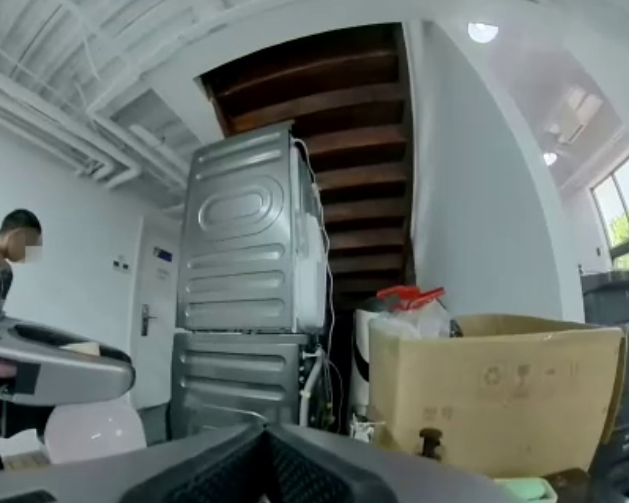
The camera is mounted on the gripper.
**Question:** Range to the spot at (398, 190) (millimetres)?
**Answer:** 1857 mm

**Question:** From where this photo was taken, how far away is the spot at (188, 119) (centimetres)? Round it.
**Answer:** 151 cm

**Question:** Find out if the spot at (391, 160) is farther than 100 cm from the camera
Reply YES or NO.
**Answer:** YES

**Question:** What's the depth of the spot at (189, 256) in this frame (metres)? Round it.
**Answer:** 0.84 m

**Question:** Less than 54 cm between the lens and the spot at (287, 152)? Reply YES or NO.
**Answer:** NO

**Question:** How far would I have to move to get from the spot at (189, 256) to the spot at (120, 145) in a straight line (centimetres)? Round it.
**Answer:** 159 cm

